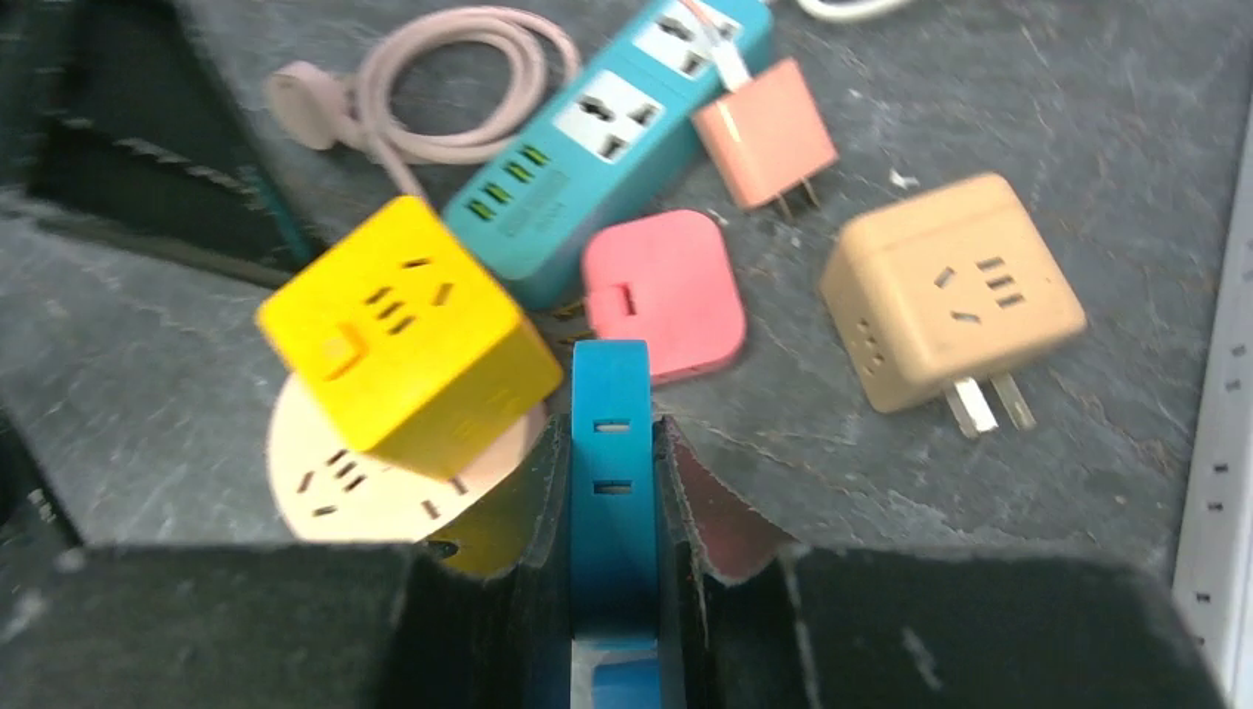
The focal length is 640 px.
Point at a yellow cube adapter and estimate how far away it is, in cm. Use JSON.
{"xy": [411, 346], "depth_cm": 17.6}
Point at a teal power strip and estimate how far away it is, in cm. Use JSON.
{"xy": [606, 146], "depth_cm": 25.4}
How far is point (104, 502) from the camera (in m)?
0.272
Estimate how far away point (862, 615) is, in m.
0.032
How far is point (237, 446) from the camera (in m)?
0.271
